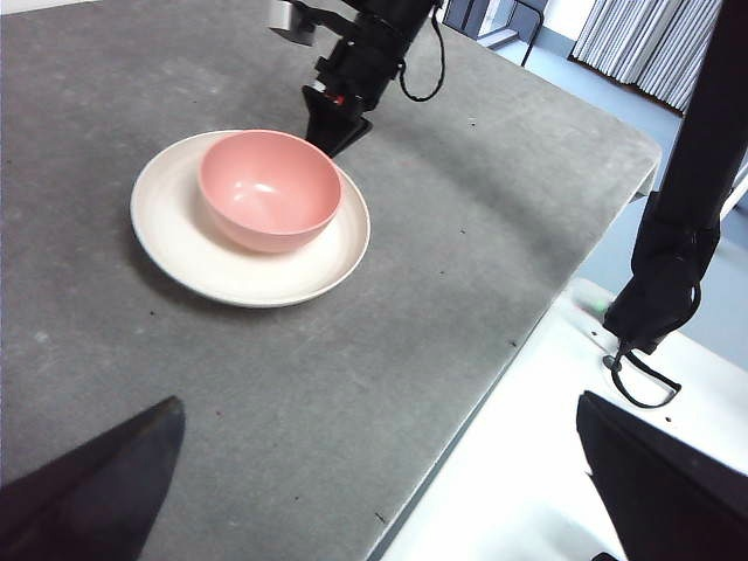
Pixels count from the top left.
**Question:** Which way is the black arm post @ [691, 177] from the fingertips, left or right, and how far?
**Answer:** Right by 10.2 inches

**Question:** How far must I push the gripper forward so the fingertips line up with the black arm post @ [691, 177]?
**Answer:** 13.7 inches

